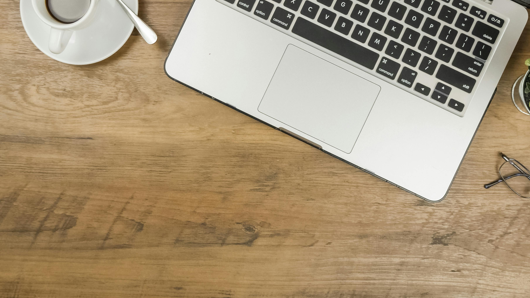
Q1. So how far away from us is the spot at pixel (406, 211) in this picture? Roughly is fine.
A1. 21in

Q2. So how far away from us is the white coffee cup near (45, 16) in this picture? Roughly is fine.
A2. 18in

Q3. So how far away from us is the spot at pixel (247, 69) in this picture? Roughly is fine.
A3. 19in

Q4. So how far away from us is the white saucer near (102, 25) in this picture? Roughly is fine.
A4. 20in

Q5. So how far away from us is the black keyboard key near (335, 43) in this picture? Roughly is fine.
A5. 19in

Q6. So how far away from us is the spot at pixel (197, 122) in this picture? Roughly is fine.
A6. 21in

